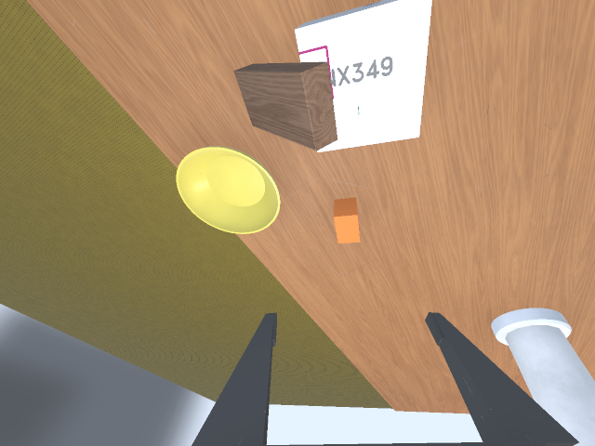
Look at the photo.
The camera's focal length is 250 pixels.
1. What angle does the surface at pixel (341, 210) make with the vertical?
0 degrees
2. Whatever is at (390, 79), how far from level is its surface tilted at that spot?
0 degrees
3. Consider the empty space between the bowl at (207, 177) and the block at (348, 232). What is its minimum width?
0.056 metres
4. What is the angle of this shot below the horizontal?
47 degrees
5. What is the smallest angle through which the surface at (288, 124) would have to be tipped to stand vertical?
42 degrees
